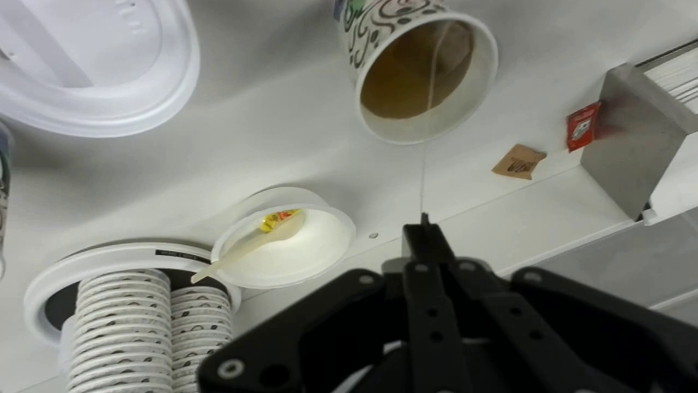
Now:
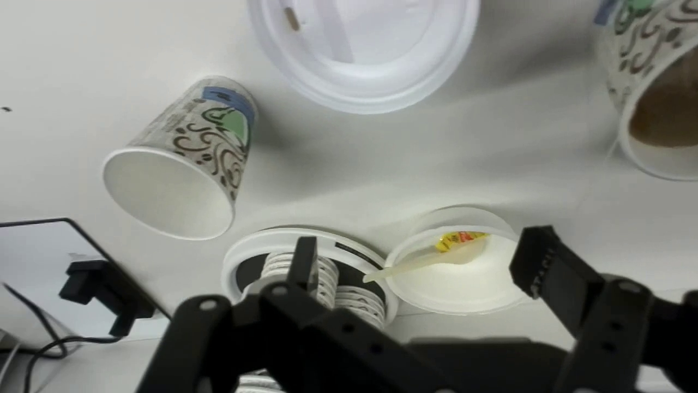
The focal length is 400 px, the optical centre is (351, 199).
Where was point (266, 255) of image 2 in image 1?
[77, 284]
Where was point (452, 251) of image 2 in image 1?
[276, 229]
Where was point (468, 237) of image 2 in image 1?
[286, 214]
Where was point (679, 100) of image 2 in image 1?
[405, 78]
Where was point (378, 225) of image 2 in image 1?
[198, 222]
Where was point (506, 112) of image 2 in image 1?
[287, 97]
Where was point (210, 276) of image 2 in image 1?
[12, 324]
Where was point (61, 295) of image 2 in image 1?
out of view
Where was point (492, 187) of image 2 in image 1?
[295, 165]
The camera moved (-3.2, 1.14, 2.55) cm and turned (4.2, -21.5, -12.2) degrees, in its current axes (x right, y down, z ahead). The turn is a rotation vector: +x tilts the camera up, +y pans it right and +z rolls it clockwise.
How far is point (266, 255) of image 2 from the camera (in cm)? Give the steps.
In image 1: (77, 284)
Lens distortion: small
Without the rotation = (77, 284) rotated by (-4.2, 21.5, 12.2) degrees = (244, 262)
Disparity in x = 244 - 266 = -22 px
Pixels from centre = 244 - 351 = -107 px
Depth = (focal length * move right - pixels from centre * move ahead) / disparity = (400 * (-3.2) - (-107) * 2.55) / (-22) = (-1280 - (-272.85)) / (-22) = -1007.15 / (-22) = 45.8 cm
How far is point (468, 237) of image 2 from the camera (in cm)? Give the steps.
In image 1: (286, 214)
Lens distortion: small
Without the rotation = (286, 214) rotated by (-4.2, 21.5, 12.2) degrees = (432, 246)
Disparity in x = 432 - 468 = -36 px
Pixels from centre = 432 - 351 = 81 px
Depth = (focal length * move right - pixels from centre * move ahead) / disparity = (400 * (-3.2) - 81 * 2.55) / (-36) = (-1280 - 206.55) / (-36) = -1486.55 / (-36) = 41.3 cm
